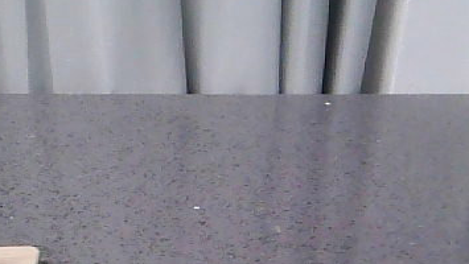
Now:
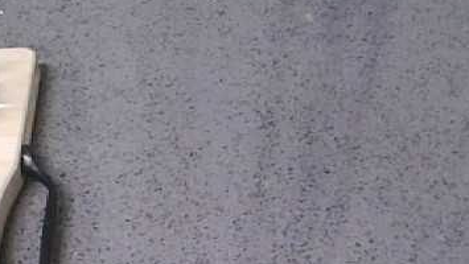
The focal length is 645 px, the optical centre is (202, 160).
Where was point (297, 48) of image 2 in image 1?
[268, 254]
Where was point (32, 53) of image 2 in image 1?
[37, 251]
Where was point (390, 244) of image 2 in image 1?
out of view
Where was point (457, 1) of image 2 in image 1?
[404, 221]
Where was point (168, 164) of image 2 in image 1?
out of view
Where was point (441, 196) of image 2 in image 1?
out of view
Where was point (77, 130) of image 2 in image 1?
out of view
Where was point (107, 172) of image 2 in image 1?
out of view
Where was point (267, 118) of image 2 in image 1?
out of view
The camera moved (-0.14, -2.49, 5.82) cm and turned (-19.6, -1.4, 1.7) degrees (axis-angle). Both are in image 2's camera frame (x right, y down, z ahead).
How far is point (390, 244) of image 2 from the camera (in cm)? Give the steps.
Same point in image 1: out of view, so can't triangulate
Estimated depth ~ 32.6 cm
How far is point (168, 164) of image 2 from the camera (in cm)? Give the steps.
Same point in image 1: out of view, so can't triangulate
Estimated depth ~ 36.5 cm
